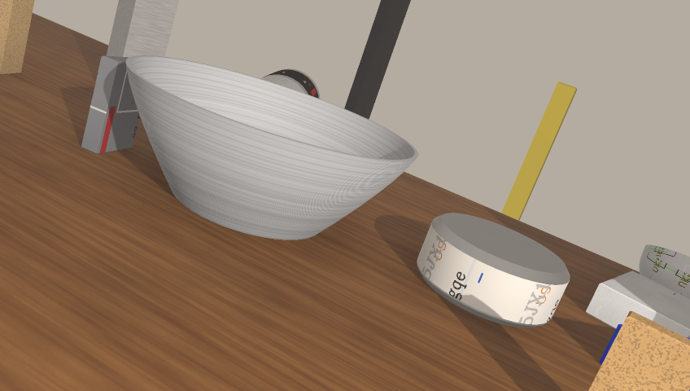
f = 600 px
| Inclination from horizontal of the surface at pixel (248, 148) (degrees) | 63 |
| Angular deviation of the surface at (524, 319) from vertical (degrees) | 1 |
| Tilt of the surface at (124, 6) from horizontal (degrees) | 90 |
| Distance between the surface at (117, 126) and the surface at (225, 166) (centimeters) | 12.4 |
